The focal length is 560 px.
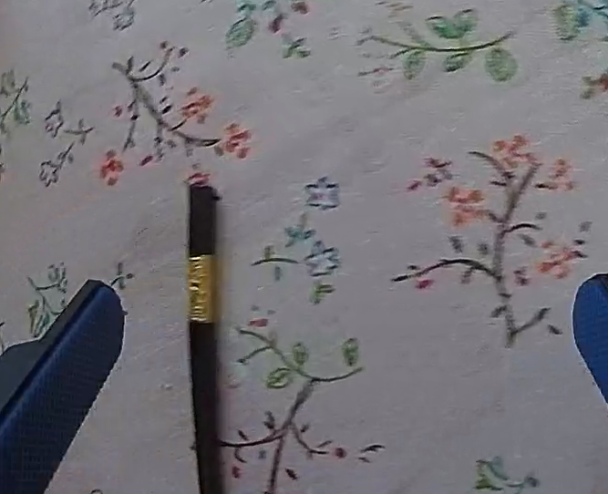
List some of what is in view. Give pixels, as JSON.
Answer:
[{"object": "gold band", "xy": [201, 291]}]

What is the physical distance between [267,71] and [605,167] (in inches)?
4.10

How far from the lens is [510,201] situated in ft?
0.48

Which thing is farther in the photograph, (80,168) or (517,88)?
(80,168)

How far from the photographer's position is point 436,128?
5.96 inches

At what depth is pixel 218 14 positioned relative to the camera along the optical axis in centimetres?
17.2

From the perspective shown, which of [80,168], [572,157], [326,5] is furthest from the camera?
[80,168]

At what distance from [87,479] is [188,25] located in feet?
0.53

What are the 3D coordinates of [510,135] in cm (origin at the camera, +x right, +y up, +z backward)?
(5.7, 3.0, -14.6)

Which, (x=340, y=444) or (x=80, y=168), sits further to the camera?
(x=80, y=168)

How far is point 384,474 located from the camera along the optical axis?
15.2 centimetres

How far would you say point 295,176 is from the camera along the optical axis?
162 mm

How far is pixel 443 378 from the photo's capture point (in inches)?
5.85

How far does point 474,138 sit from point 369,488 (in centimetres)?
10.4

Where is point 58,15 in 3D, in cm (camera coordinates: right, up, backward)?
(-9.8, 8.6, -19.2)

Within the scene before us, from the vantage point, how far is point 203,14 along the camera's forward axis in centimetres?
17.4

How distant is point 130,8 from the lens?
18.2cm

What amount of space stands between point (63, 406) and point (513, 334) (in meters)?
0.11
